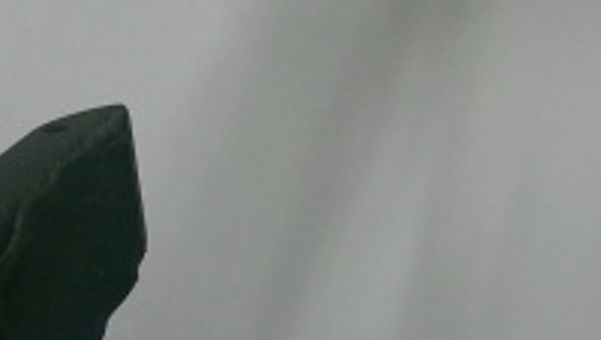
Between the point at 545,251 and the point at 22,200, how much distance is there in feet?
0.59

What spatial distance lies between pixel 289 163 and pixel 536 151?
0.09 metres

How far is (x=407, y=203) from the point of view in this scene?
228 millimetres

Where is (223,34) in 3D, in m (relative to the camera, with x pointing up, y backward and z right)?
(0.056, -0.273, -0.031)

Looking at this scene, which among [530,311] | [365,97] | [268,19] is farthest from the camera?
[268,19]

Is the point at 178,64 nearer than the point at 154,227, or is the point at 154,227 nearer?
the point at 154,227

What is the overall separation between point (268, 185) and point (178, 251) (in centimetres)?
3.9

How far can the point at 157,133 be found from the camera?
25.6 cm

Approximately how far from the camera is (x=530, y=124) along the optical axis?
23.5 centimetres

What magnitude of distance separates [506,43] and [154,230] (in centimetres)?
15.2

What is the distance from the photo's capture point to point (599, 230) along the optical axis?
0.21 metres

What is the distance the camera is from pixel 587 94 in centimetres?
23.8

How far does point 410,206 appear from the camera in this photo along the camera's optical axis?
8.97 inches

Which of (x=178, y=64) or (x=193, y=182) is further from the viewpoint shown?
(x=178, y=64)

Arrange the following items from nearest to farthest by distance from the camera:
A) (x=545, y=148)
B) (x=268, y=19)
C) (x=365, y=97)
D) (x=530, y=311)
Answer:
(x=530, y=311) → (x=545, y=148) → (x=365, y=97) → (x=268, y=19)

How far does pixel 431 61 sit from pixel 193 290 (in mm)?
124

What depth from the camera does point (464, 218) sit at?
223 millimetres

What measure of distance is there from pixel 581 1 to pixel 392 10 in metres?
0.08

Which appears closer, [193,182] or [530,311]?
[530,311]

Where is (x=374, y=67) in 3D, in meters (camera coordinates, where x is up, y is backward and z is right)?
(0.040, -0.256, 0.029)

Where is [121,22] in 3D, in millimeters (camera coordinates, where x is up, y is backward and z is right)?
(62, -283, -74)

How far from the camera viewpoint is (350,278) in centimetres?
22.0

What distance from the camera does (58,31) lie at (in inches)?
11.25
